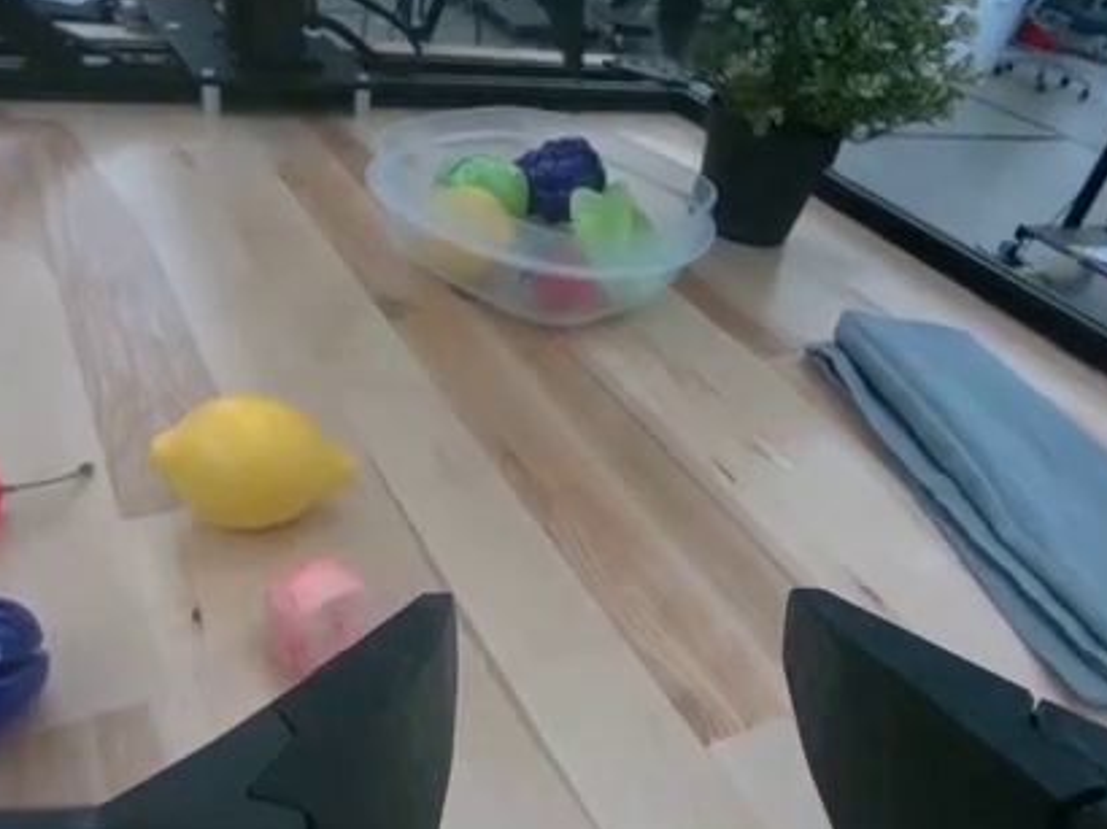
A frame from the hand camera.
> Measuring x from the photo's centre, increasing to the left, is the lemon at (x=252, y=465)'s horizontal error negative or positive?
positive
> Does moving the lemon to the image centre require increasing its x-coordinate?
yes
